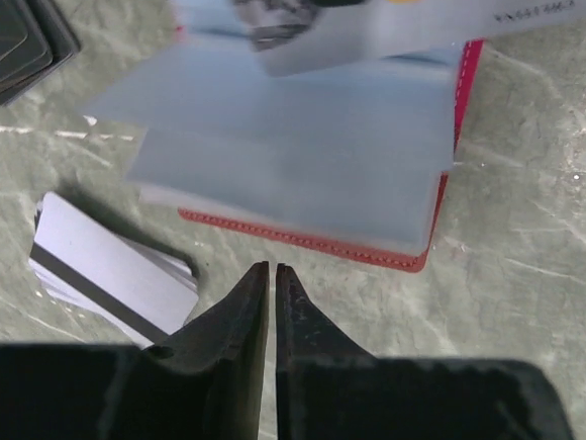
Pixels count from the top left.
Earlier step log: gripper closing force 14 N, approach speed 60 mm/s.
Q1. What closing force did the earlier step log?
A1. 14 N

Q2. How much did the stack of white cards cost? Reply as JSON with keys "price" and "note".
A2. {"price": null, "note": "can't tell the price from a photo"}

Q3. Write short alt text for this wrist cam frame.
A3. A dark two-fingered gripper over a grey marbled surface, with a stack of striped white cards on the left and a red-edged item with translucent sheets above.

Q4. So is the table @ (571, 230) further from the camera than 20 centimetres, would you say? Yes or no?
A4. No

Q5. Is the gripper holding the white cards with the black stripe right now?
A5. No, those cards are lying on the surface to the left of the gripper.

